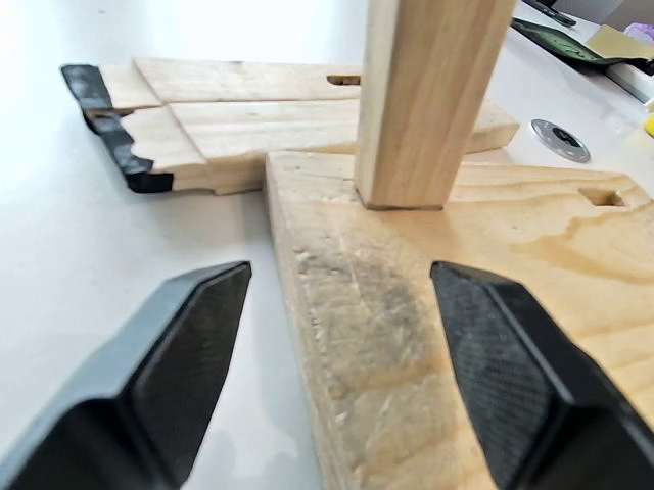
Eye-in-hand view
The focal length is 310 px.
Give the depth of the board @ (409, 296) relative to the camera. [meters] 0.098 m
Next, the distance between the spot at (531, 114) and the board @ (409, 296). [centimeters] 30.3 cm
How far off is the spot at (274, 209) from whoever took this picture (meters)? 0.122 m
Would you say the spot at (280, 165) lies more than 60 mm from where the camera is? yep
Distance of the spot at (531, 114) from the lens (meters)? 0.300 m
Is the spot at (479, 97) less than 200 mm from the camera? yep
